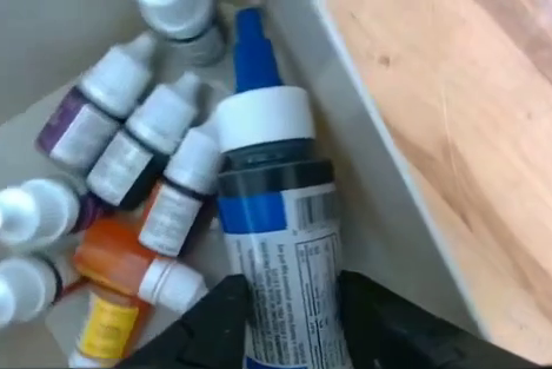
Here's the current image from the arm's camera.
Which way should the camera turn, left or right, for the white-capped dropper bottle @ 125,175 to still be visible after whatever is at the centre of the current view has left the frame?
[1] right
[2] left
Answer:
2
Turn the picture a quarter turn clockwise: would the small orange bottle @ 122,265 be below or above the blue-tipped bottle @ 277,183?
[1] below
[2] above
Answer:
2
Suppose someone mistakenly exchanged the positions of the blue-tipped bottle @ 277,183 and the white-capped dropper bottle @ 125,175. Would the blue-tipped bottle @ 277,183 end up on the right or left of the white-capped dropper bottle @ 125,175 from this camera's view?
[1] left
[2] right
Answer:
1
Trimming the image from the top edge downward, which of the small orange bottle @ 122,265 or the blue-tipped bottle @ 277,183 stays visible longer?
[1] the blue-tipped bottle
[2] the small orange bottle
Answer:
2
If this image loads line by line from the bottom up, which of the blue-tipped bottle @ 277,183 or the small orange bottle @ 122,265 appears on screen first?
[1] the blue-tipped bottle
[2] the small orange bottle
Answer:
2
